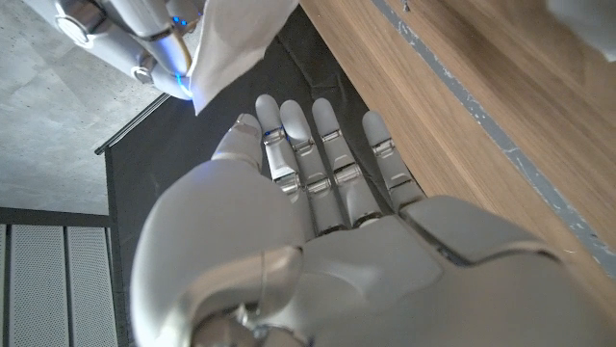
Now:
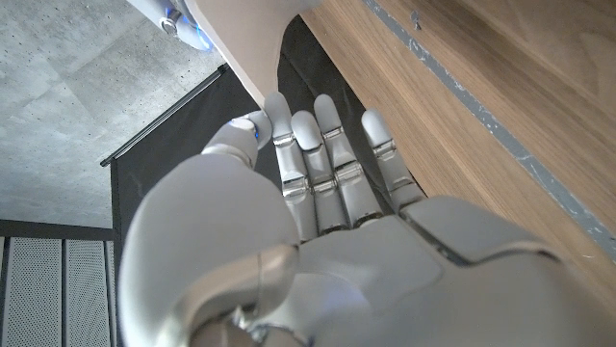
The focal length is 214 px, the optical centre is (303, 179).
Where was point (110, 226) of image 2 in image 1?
[108, 213]
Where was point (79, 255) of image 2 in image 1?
[81, 242]
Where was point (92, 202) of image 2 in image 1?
[91, 190]
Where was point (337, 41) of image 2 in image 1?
[330, 23]
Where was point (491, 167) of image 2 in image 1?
[479, 158]
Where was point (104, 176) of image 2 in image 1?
[100, 165]
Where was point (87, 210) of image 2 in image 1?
[86, 198]
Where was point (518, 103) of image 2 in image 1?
[505, 93]
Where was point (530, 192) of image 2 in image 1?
[516, 185]
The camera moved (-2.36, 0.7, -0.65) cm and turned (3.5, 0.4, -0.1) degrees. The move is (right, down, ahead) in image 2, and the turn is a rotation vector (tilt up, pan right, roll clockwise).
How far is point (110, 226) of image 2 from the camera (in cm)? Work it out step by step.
Same point in image 1: (108, 213)
Lens distortion: small
With the camera's turn undone = (108, 213) rotated by (-3.5, -0.4, 0.1) degrees = (103, 226)
Disparity in x = 103 - 110 = -7 px, too small to triangulate
Depth by eye: about 135.4 cm
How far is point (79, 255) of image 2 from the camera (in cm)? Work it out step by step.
Same point in image 1: (81, 242)
Lens distortion: small
With the camera's turn undone = (81, 242) rotated by (-3.5, -0.4, 0.1) degrees = (73, 257)
Disparity in x = 73 - 79 = -6 px, too small to triangulate
Depth by eye: about 117.1 cm
